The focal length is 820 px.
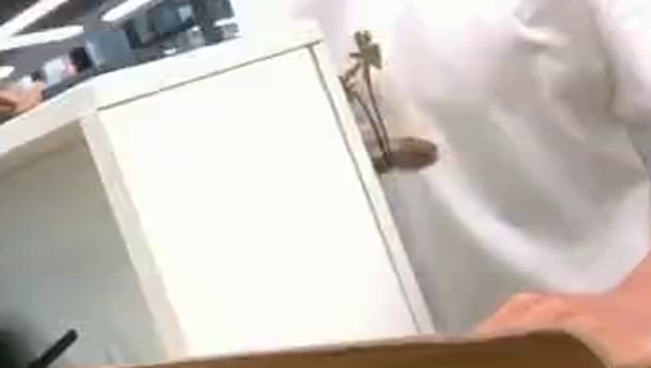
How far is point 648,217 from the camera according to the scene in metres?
0.782

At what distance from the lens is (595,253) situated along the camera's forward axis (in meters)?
0.780

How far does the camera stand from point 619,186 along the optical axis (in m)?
0.776

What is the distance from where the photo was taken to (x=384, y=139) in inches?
31.70

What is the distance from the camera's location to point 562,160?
765mm
